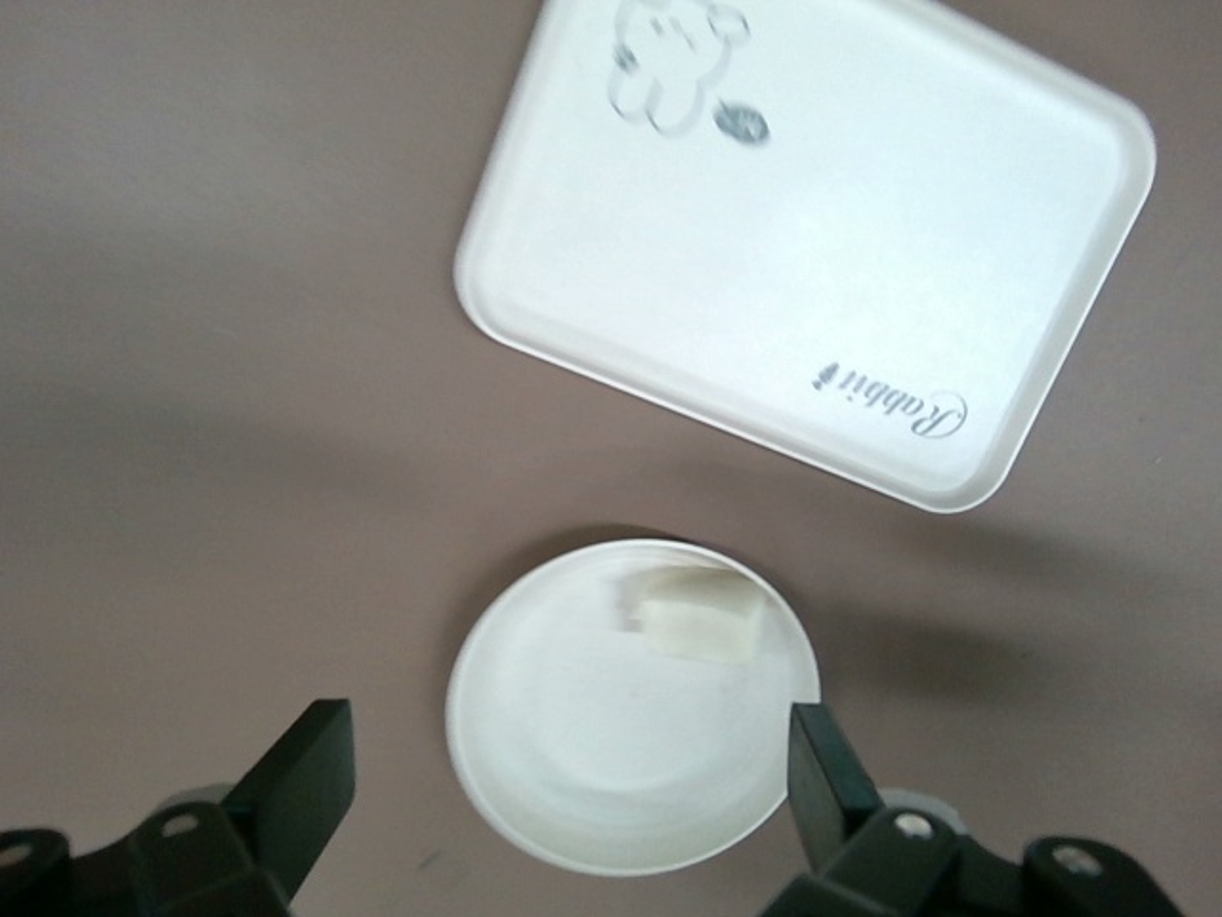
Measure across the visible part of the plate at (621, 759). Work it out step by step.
Real size ~ 19.5 cm
Edge pixels: (573, 868), (683, 545)
Size in pixels = sqrt((683 - 573)**2 + (868 - 545)**2) = 341 px
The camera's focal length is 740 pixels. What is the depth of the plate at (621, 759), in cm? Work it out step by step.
Depth = focal length * real size / size in pixels = 740 * 19.5 / 341 = 42.3 cm
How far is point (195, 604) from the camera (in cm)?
38.0
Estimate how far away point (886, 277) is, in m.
0.374
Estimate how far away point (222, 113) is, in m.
0.333
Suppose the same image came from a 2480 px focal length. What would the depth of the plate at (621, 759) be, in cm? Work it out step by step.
Depth = focal length * real size / size in pixels = 2480 * 19.5 / 341 = 141.8 cm
